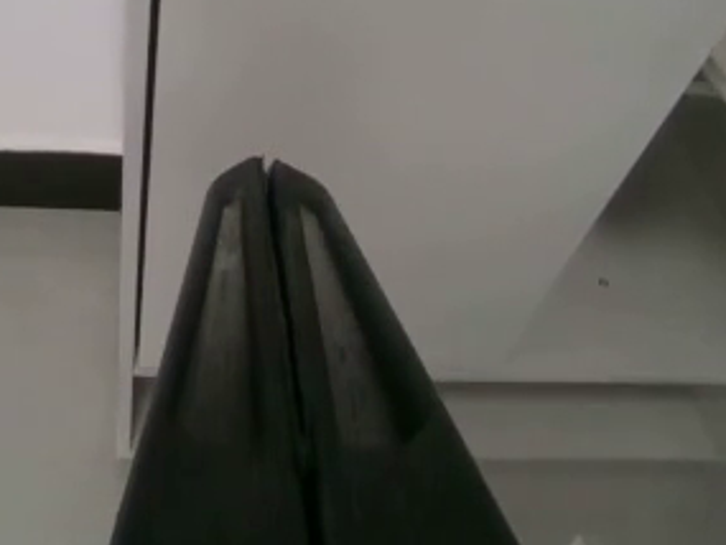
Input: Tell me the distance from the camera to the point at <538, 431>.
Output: 27.4 inches
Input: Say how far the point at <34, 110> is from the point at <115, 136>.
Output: 2.7 inches
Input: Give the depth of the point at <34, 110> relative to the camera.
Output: 24.0 inches
